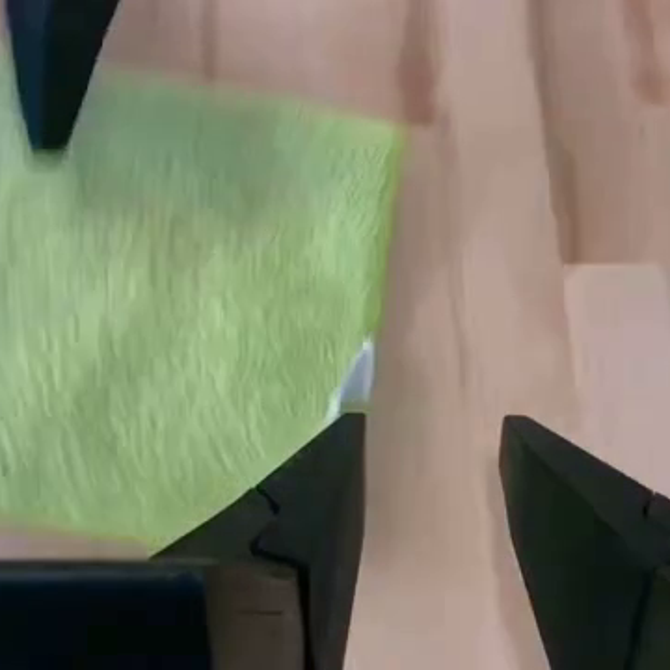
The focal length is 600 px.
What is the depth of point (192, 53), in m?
0.22
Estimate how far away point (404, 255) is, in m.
0.22
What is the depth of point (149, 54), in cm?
21.4
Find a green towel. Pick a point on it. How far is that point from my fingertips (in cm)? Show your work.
Where the fingertips would meet: at (446, 446), depth: about 11.0 cm
Green towel: at (84, 317), depth: about 19.5 cm
Forward = object depth - fingertip depth = 19.5 - 11.0 = 8.5 cm
Right of the fingertips: about -10.9 cm
Down from the fingertips: about -2.7 cm
Total distance = sqrt(forward^2 + right^2 + down^2) = sqrt(8.5^2 + (-10.9)^2 + (-2.7)^2) = 14.1 cm
